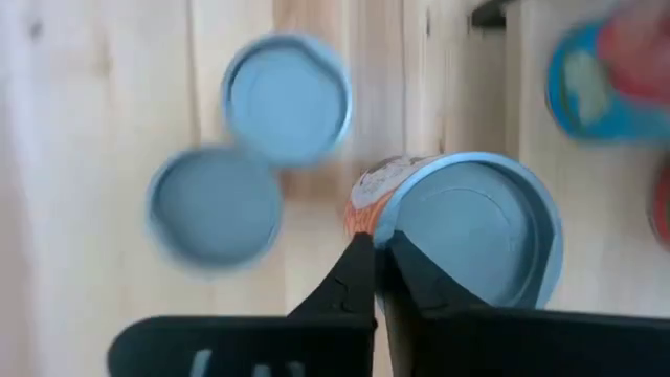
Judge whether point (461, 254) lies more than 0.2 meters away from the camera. No
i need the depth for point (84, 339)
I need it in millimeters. Approx. 193 millimeters
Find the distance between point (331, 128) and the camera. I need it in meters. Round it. Approx. 0.18 meters
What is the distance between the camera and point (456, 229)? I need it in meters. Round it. Approx. 0.12 meters
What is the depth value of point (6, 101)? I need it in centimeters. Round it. Approx. 18 centimeters
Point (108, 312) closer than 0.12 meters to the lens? No
